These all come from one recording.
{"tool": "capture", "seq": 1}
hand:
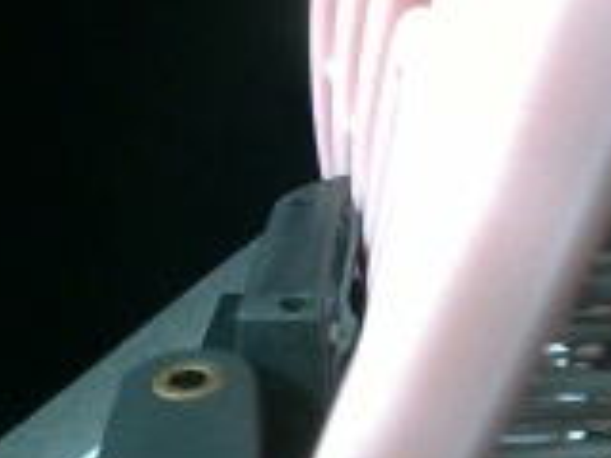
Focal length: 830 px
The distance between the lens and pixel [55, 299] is 1192 millimetres.
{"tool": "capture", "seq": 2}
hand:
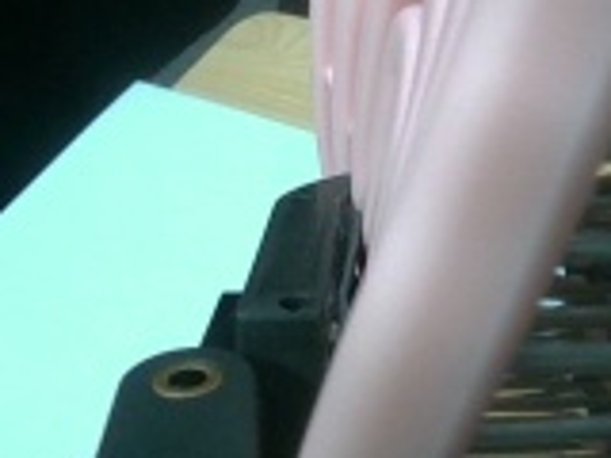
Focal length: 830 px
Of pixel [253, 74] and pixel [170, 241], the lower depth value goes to pixel [170, 241].
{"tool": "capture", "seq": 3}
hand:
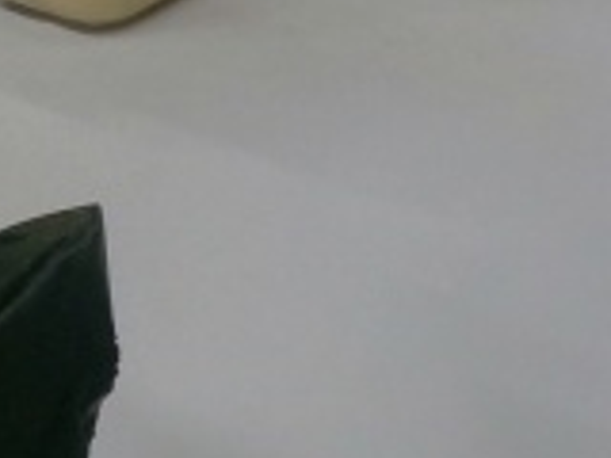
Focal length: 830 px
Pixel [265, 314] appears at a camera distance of 218 millimetres.
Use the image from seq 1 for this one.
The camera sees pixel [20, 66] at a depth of 1044 millimetres.
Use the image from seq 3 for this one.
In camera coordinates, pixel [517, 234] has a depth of 235 millimetres.
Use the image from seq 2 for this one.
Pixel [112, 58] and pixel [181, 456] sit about 1237 millimetres from each other.
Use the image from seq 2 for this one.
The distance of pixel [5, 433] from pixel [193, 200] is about 134 millimetres.
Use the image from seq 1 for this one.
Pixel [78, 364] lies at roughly 1257 millimetres from the camera.
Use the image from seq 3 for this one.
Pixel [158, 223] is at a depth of 248 millimetres.
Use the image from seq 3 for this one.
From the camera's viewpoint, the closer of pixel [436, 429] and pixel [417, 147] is pixel [436, 429].
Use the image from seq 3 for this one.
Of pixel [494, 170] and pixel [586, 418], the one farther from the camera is pixel [494, 170].
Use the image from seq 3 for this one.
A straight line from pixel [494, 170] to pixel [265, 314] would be 91 millimetres long.
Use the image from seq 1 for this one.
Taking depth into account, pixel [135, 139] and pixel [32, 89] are 162 millimetres apart.
